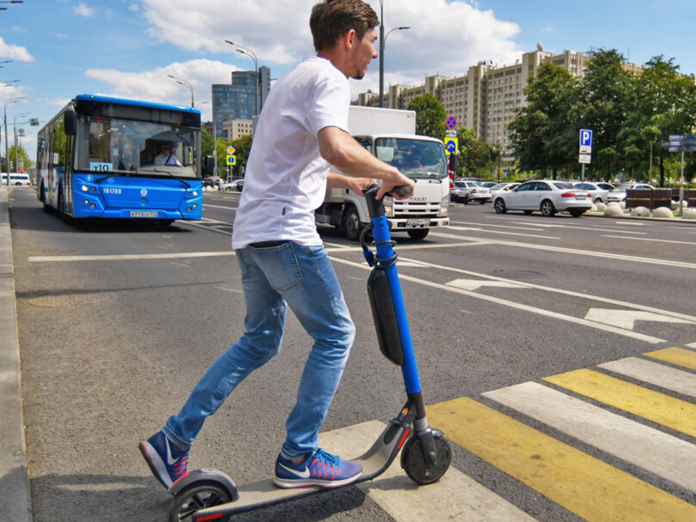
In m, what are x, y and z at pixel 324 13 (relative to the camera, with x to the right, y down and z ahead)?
(-0.09, -0.92, 2.40)

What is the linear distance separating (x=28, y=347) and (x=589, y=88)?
5419 centimetres

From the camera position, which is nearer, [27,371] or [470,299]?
[27,371]

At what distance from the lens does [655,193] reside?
28.1 meters

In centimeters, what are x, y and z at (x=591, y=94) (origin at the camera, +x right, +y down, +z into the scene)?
(1943, -1326, 5235)

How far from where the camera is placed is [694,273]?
9103 mm

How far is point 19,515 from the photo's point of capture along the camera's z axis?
7.65 ft

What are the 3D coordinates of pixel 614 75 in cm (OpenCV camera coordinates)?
(2081, -1455, 5138)

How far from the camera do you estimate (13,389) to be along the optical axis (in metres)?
3.61

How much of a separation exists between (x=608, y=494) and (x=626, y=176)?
56516 mm

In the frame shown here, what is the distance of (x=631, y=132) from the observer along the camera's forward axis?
47.3 meters

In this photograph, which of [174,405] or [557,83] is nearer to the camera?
[174,405]

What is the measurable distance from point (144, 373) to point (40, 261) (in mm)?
6265

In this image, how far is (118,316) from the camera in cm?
595

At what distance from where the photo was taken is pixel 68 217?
17.5 metres

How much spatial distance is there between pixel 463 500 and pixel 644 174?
53562 mm

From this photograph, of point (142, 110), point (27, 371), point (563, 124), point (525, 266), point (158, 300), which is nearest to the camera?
point (27, 371)

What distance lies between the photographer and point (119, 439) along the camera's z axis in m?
3.14

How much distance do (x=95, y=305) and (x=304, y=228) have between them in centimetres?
479

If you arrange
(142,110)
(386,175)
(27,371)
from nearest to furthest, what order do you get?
(386,175)
(27,371)
(142,110)

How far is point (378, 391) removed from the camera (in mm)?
3916

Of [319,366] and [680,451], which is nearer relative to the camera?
[319,366]

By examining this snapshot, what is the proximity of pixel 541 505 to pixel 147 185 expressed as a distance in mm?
12636
